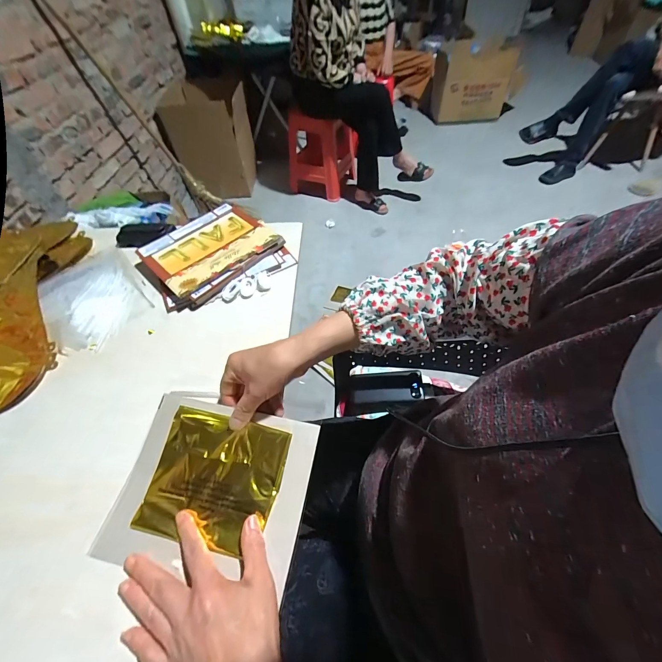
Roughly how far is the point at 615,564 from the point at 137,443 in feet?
1.391

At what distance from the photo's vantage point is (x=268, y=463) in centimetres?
32.8

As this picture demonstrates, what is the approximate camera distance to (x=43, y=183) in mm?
1085

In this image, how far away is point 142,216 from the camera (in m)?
1.130

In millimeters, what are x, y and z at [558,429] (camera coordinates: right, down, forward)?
(155, 67, 206)

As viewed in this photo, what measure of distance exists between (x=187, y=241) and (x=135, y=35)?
1.605 metres

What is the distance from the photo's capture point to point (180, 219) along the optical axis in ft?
4.023

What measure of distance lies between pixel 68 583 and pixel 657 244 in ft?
1.757

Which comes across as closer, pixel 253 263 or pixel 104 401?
pixel 104 401

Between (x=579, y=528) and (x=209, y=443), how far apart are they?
327mm

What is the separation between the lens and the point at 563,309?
0.225m

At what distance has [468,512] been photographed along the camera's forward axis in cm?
24.1

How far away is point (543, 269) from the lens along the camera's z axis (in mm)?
247

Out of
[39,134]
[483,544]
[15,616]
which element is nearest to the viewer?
[483,544]

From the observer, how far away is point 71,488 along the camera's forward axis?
0.333m

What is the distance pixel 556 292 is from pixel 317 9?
4.616 feet

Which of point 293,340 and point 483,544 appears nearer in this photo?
point 483,544

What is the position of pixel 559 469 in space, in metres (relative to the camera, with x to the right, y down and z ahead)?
(0.150, 0.091, 0.198)

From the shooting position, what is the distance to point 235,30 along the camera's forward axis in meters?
1.648

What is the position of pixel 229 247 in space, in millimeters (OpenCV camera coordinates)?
(-175, -144, 521)

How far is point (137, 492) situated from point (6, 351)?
1.015 feet

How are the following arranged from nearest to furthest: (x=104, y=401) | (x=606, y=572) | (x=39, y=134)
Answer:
1. (x=606, y=572)
2. (x=104, y=401)
3. (x=39, y=134)

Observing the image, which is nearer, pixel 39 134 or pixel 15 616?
pixel 15 616
